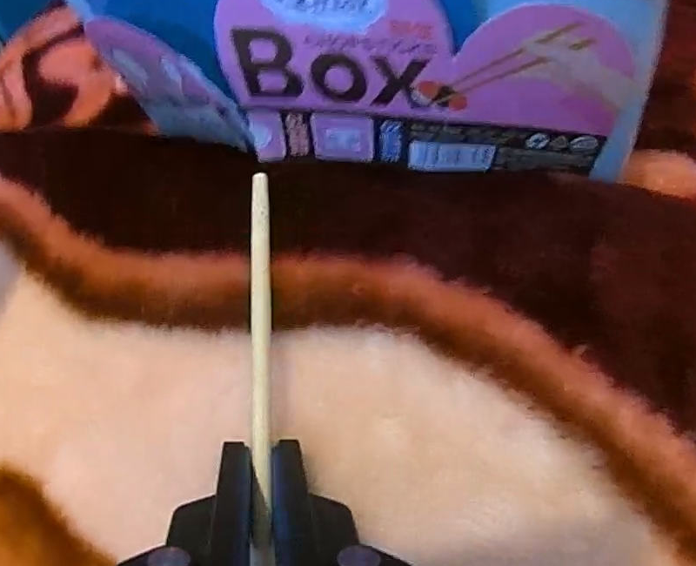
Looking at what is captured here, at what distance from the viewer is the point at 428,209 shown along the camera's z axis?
0.16 meters

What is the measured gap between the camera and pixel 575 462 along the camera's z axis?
0.377ft

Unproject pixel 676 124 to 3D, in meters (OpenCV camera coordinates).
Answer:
(0.135, -0.065, 0.179)

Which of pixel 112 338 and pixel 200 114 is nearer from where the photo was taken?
pixel 112 338

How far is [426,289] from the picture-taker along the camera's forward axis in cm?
14.4

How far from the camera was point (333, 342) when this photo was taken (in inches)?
5.52

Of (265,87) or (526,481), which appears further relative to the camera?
(265,87)

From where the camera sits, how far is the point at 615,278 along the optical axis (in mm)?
137

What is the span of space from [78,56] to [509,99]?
9.64 inches

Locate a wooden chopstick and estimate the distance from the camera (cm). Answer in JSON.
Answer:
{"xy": [259, 310], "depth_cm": 14.0}

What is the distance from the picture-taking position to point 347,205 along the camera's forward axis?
0.16 metres

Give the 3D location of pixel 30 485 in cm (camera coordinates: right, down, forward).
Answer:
(-9.5, 6.1, 13.3)

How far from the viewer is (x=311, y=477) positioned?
0.12m

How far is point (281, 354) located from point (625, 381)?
9.2cm

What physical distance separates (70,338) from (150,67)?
94 millimetres

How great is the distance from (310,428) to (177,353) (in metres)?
0.05

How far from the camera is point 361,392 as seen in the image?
132 mm

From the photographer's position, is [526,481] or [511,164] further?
[511,164]
